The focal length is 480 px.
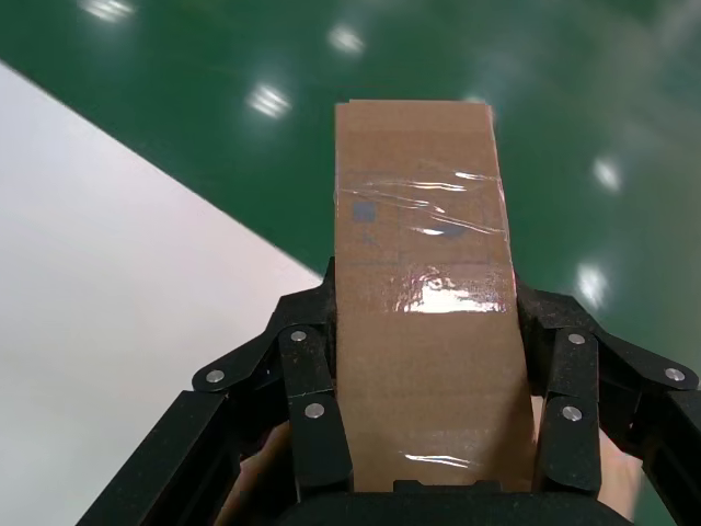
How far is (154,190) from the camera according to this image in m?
0.697

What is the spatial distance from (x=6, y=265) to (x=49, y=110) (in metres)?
0.249

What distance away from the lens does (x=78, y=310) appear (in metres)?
0.612

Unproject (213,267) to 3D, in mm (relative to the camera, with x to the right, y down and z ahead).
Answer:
(-182, 7, 658)

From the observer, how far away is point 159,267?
2.128ft

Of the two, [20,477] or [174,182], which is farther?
[174,182]

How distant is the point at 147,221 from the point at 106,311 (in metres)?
0.134

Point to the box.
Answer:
(424, 295)

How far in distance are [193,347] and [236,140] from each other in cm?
32.6

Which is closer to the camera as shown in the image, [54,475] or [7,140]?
[54,475]

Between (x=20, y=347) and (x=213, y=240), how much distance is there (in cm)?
25.1

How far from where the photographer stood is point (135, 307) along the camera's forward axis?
61.7 cm

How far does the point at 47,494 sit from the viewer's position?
1.690 feet

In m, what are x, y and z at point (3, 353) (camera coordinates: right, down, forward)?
(-0.398, 0.105, 0.582)

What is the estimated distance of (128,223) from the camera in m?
0.673

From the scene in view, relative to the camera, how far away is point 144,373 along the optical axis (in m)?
0.580

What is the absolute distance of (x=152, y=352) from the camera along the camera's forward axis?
1.940ft
